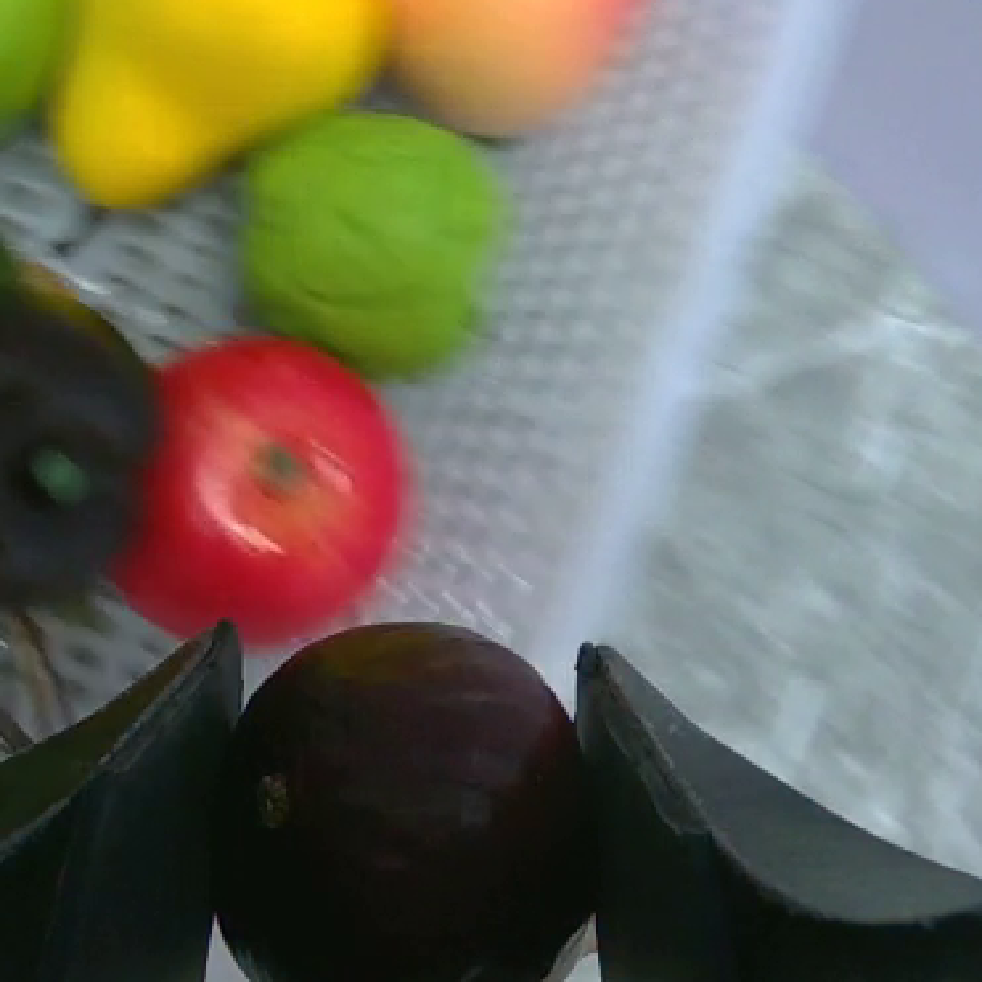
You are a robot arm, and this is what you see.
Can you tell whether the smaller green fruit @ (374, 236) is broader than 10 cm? No.
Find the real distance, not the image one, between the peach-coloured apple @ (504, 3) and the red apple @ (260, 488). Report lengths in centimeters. 14 cm.
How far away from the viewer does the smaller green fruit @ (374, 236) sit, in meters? 0.25 m.
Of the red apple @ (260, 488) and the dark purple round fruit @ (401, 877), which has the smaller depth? The dark purple round fruit.
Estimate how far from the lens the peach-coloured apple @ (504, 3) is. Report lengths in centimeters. 26 cm.
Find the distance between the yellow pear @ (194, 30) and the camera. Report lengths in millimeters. 231 mm.
